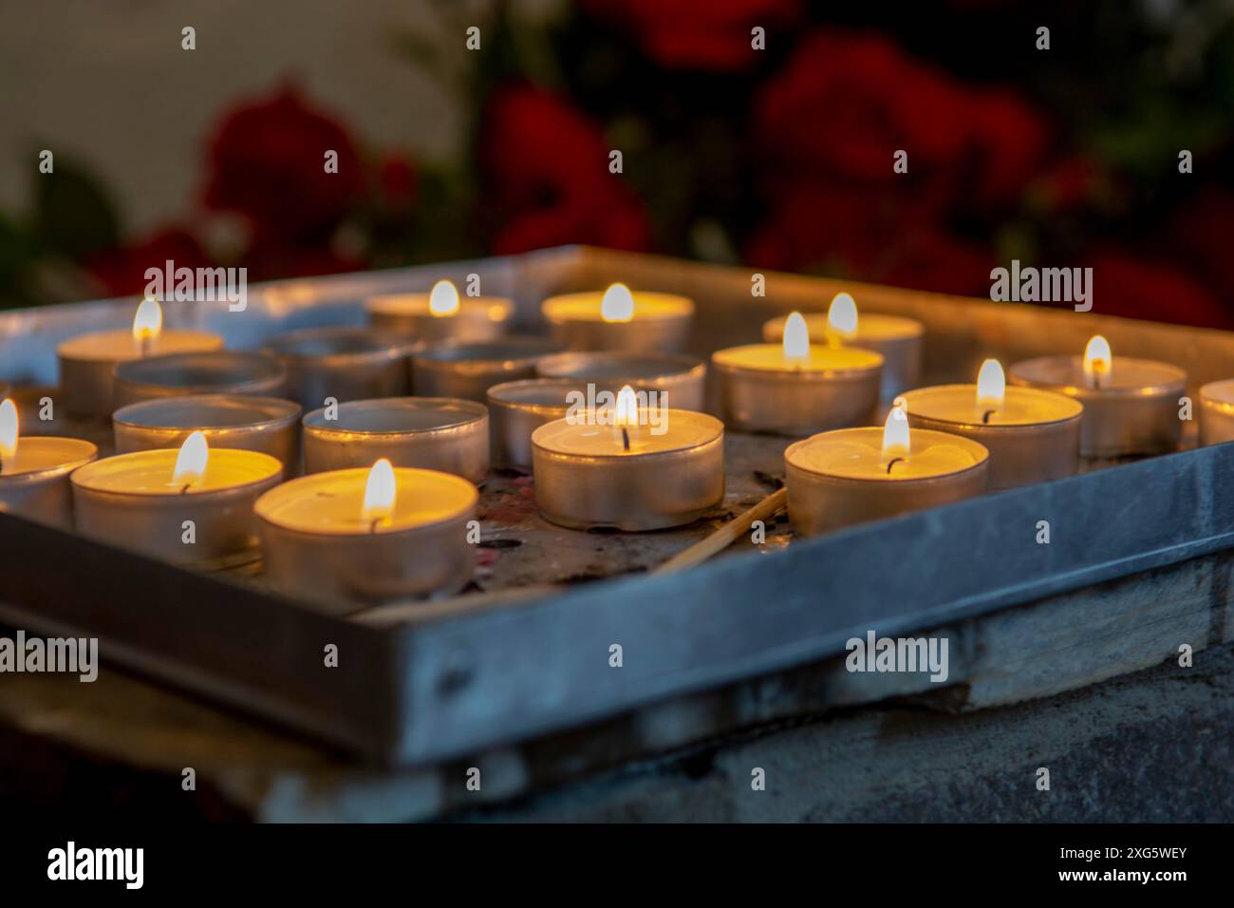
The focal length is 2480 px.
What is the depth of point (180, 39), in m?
1.046
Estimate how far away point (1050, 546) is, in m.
0.469
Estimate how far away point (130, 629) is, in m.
0.442
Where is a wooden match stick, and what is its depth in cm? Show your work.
Pixel: (724, 534)
Endpoints: (653, 574), (788, 493)
Size in pixels = √((788 − 653)² + (574 − 493)²) = 157 px
Actual size ≈ 3.1 cm
Depth = focal length × actual size ÷ size in pixels = 2480 × 3.1 ÷ 157 = 49.0 cm
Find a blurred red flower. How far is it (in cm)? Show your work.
Pixel: (551, 178)
Endpoints: (488, 105), (621, 249)
Size in pixels = √((621 − 488)² + (249 − 105)²) = 196 px
Actual size ≈ 6.1 cm
Depth = focal length × actual size ÷ size in pixels = 2480 × 6.1 ÷ 196 = 77.2 cm
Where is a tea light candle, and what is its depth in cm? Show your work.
Pixel: (368, 534)
Endpoints: (262, 541), (464, 529)
Size in pixels = √((464 − 262)² + (541 − 529)²) = 202 px
Actual size ≈ 3.7 cm
Depth = focal length × actual size ÷ size in pixels = 2480 × 3.7 ÷ 202 = 45.4 cm
